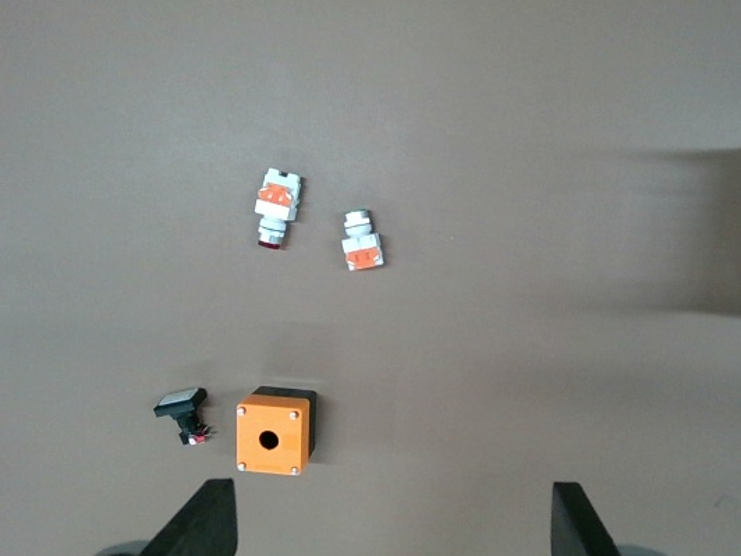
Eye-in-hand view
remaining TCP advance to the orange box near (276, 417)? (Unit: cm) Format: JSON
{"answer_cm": 40.5}

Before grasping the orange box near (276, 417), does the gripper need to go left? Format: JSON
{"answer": true}

